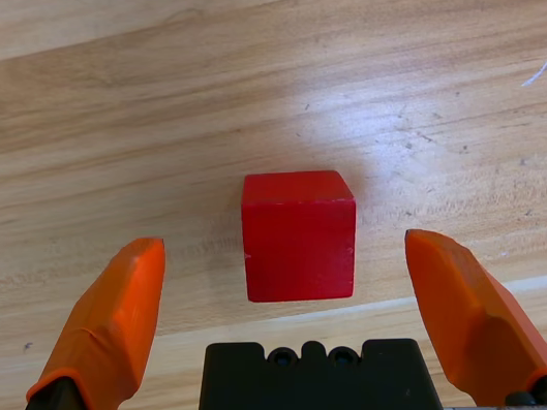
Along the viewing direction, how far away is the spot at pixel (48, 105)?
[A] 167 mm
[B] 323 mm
[A]

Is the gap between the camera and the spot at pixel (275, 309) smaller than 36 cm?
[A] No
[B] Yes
[B]

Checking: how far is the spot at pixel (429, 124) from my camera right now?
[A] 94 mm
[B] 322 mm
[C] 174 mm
[C]

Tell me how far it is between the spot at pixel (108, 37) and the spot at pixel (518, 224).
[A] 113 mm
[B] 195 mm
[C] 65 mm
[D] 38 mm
[B]

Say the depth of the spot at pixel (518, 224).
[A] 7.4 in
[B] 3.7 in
[A]

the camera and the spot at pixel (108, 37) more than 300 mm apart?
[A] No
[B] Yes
[A]

